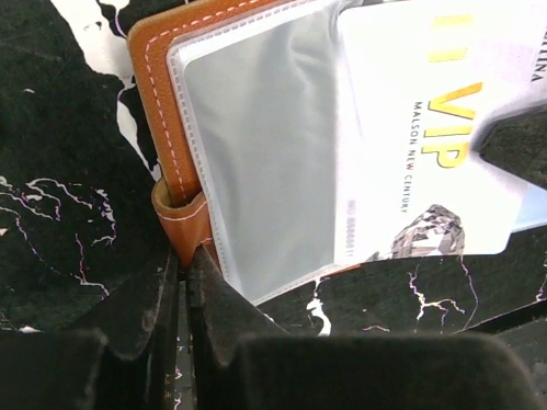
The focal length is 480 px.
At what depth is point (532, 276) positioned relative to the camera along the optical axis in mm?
222

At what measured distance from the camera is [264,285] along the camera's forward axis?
15.3cm

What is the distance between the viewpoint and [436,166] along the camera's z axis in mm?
146

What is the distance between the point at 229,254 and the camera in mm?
138

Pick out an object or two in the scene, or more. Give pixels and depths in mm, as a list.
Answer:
- card [434, 111]: 135 mm
- pocket [270, 144]: 125 mm

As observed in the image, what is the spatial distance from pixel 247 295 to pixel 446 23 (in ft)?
0.31

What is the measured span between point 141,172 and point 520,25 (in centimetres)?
10.2

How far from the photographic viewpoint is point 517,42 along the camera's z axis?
12.7 cm

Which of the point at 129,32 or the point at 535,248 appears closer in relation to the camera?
the point at 129,32

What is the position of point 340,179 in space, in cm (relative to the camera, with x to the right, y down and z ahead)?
(1.9, -0.8, 14.3)

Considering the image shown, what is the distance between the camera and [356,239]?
6.28 inches

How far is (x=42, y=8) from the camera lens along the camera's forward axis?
0.317ft

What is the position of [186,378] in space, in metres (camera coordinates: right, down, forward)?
(-0.035, 0.071, 0.191)

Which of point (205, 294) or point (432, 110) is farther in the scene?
point (432, 110)

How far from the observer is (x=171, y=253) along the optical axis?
12.5 cm

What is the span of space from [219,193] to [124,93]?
0.117 feet

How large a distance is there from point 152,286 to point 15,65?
61mm

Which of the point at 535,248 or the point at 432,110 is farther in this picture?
the point at 535,248
